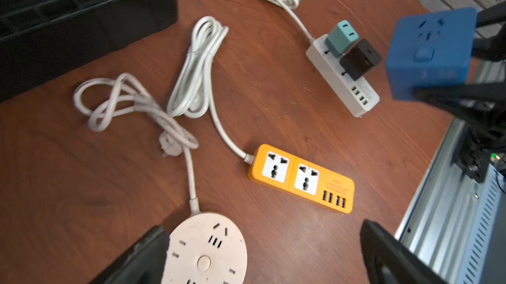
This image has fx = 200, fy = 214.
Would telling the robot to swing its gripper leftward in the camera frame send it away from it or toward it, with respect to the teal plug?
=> away from it
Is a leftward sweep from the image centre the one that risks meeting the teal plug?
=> no
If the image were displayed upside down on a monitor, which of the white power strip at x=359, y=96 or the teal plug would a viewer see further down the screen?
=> the teal plug
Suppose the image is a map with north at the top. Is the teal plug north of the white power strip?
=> yes
